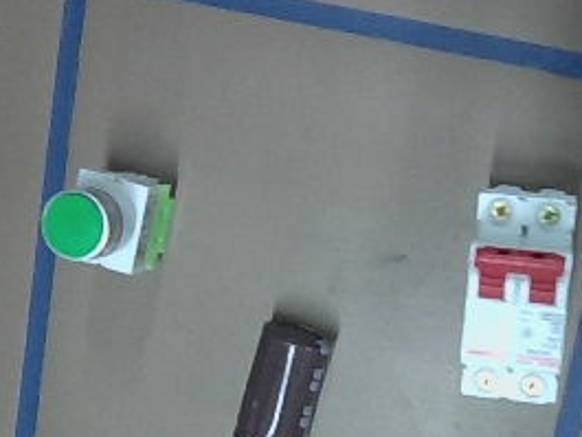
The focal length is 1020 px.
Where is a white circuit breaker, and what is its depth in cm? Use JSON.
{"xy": [523, 249], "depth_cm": 38.9}
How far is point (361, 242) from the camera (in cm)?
43.5
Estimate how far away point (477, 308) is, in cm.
38.7
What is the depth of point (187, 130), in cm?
43.8
